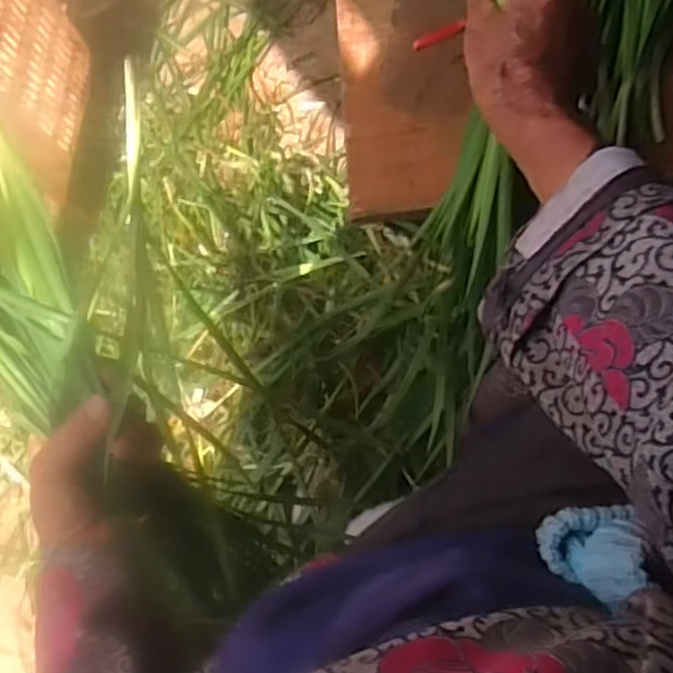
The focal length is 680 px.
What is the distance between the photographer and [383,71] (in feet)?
2.189

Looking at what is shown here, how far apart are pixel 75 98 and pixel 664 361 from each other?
0.942 m

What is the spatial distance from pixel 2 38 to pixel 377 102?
1.591 ft

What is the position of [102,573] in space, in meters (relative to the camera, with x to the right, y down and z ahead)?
(-0.147, 0.148, 0.398)

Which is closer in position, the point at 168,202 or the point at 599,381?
the point at 599,381

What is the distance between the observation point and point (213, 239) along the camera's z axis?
91.6 cm

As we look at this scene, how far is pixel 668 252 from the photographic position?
1.139 ft

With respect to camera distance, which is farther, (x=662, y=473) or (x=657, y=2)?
(x=657, y=2)

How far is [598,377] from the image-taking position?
34.7 centimetres

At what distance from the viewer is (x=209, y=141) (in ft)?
3.209

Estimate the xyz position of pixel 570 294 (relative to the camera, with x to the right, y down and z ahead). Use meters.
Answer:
(0.121, -0.019, 0.380)

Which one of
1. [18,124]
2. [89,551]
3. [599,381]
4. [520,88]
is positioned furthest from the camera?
[18,124]

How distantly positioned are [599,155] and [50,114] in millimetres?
812

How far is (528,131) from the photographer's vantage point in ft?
1.429

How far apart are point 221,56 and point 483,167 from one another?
0.614 meters

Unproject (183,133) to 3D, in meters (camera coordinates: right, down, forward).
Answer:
(-0.218, -0.275, 0.991)

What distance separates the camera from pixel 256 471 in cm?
72.3

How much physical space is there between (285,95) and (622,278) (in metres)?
0.751

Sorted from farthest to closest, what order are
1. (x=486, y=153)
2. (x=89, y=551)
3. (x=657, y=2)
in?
(x=657, y=2)
(x=486, y=153)
(x=89, y=551)

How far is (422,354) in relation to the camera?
72.5 centimetres

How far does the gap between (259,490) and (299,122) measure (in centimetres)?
53.7

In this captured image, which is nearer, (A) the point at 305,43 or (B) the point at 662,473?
(B) the point at 662,473

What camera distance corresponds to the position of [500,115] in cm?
45.1
